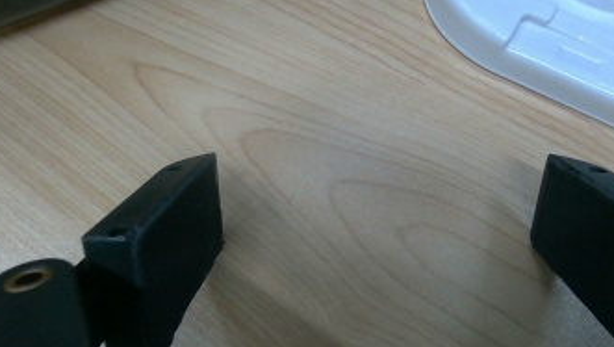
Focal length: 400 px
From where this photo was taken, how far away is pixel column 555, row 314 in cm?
9.0
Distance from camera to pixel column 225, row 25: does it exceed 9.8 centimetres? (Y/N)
Y
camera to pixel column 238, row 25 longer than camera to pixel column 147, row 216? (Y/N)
Y
